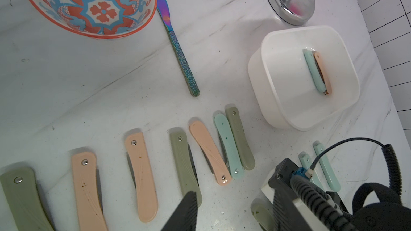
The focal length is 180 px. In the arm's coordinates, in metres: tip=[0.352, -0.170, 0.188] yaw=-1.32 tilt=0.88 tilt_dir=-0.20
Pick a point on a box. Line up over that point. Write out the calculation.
Box: at (263, 90)
Where the gripper would land: (168, 172)
Error right in the picture ~ 0.133 m
Error up in the picture ~ 0.117 m
Picture right, in the arm's axes = (cos(yaw), sin(yaw)) = (cos(-1.32), sin(-1.32)) = (0.248, -0.969)
Picture up, in the arm's axes = (-sin(yaw), cos(yaw)) = (0.969, 0.248)
Move = error right * picture right + error up * picture up = 0.133 * (0.248, -0.969) + 0.117 * (0.969, 0.248) = (0.146, -0.100) m
Target = tip + move = (0.352, -0.170) + (0.146, -0.100) = (0.498, -0.270) m
Distance to move = sqrt(0.146**2 + (-0.100)**2) = 0.177 m
Lined up before the move (within 0.02 m)? 0.177 >= 0.02, so no
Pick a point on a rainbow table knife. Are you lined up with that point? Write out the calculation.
Rainbow table knife: at (174, 37)
Where the gripper would land: (168, 172)
Error right in the picture ~ -0.010 m, ignoring height (the point only appears right of the landing spot because of the viewpoint)
Error up in the picture ~ 0.186 m
Picture right, in the arm's axes = (cos(yaw), sin(yaw)) = (cos(-1.32), sin(-1.32)) = (0.248, -0.969)
Picture up, in the arm's axes = (-sin(yaw), cos(yaw)) = (0.969, 0.248)
Move = error right * picture right + error up * picture up = -0.010 * (0.248, -0.969) + 0.186 * (0.969, 0.248) = (0.178, 0.056) m
Target = tip + move = (0.352, -0.170) + (0.178, 0.056) = (0.530, -0.114) m
Distance to move = sqrt(0.178**2 + 0.056**2) = 0.187 m
Lined up (within 0.02 m)? 0.187 >= 0.02, so no
